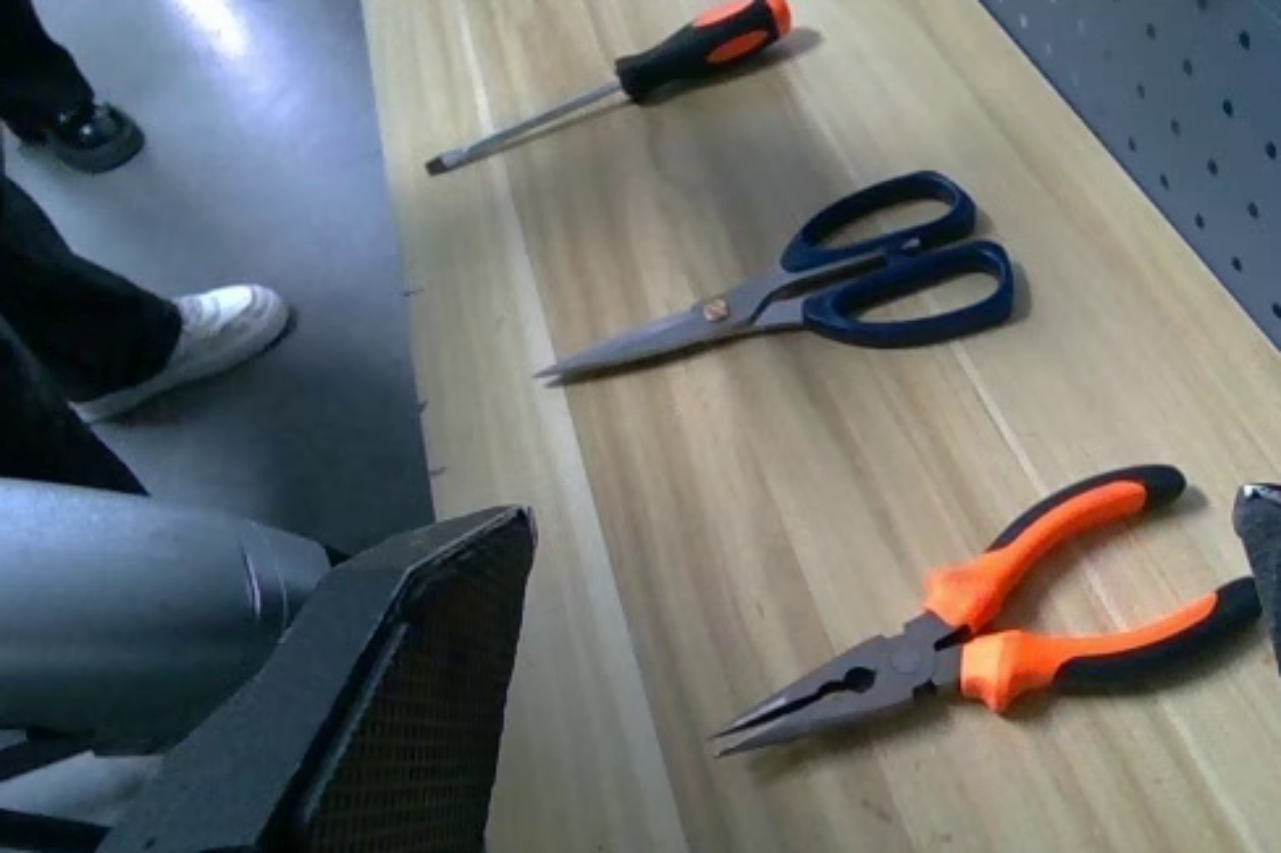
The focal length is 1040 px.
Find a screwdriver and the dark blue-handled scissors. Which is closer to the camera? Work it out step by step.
Screwdriver: at (746, 24), depth ≈ 47.4 cm
Dark blue-handled scissors: at (822, 282), depth ≈ 39.4 cm
Depths: 39.4 < 47.4
Closer to the camera: dark blue-handled scissors
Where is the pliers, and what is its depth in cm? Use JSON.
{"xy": [941, 654], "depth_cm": 29.2}
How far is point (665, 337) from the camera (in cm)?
38.2
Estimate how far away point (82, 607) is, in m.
0.367
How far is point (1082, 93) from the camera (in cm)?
42.2
